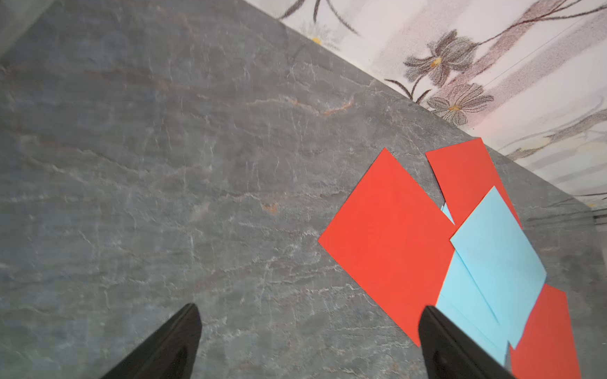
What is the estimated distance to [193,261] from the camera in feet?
0.787

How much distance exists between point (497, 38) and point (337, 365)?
471 millimetres

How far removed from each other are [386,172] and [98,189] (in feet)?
1.175

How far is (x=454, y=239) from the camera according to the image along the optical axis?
1.269 feet

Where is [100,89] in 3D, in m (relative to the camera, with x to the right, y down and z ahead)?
(-0.214, -0.099, 0.250)

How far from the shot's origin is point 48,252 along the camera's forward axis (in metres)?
0.202

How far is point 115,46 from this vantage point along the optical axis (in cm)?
26.7

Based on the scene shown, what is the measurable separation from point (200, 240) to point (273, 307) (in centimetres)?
10.3

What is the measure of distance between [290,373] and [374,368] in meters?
0.106

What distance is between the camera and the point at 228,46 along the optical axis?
0.323 m

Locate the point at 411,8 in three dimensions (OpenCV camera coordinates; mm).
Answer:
(157, -245, 334)

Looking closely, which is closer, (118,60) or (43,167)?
(43,167)

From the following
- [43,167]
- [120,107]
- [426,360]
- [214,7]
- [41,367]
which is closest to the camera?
[426,360]

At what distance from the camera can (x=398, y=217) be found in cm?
35.5

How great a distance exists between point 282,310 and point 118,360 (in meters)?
0.146

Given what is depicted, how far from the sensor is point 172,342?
8.0 centimetres

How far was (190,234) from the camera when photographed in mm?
245

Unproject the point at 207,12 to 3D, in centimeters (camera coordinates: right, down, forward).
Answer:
(-13.3, -23.0, 32.4)

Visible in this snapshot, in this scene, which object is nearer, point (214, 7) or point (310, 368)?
point (310, 368)

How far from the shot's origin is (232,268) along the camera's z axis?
25.1cm

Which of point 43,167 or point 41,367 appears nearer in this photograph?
point 41,367

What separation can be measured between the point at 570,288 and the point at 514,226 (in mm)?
183

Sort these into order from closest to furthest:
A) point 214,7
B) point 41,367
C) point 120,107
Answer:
point 41,367 → point 120,107 → point 214,7
